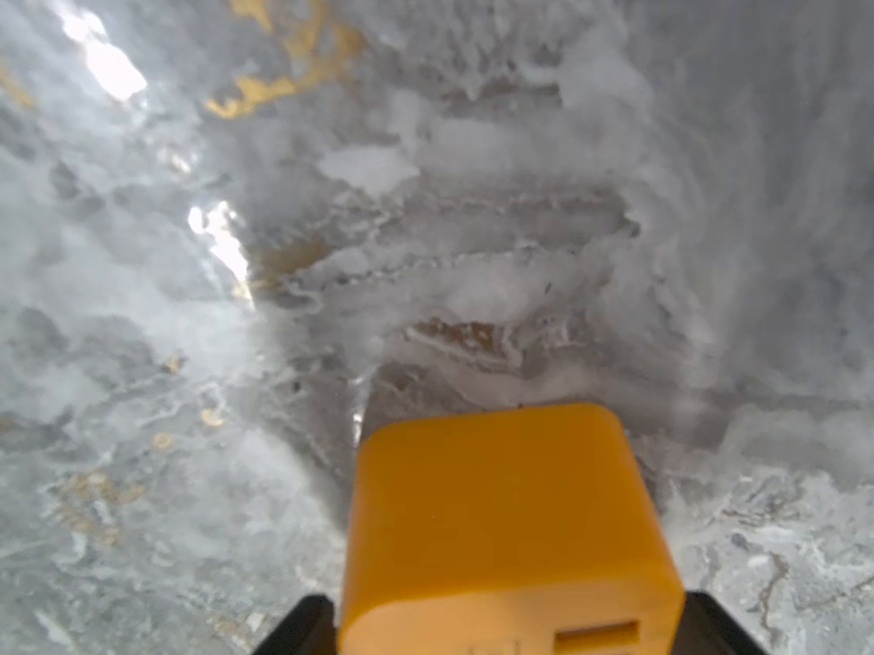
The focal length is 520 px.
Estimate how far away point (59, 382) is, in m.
0.08
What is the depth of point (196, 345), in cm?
7.8
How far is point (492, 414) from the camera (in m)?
0.09
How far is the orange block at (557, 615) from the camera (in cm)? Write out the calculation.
Physical size ~ 4.7 cm
Edge pixels: (342, 615), (679, 615)
Size in the image = 679 - 342 = 337 px
Distance = focal length * physical size / size in the image = 520 * 4.7 / 337 = 7.3 cm
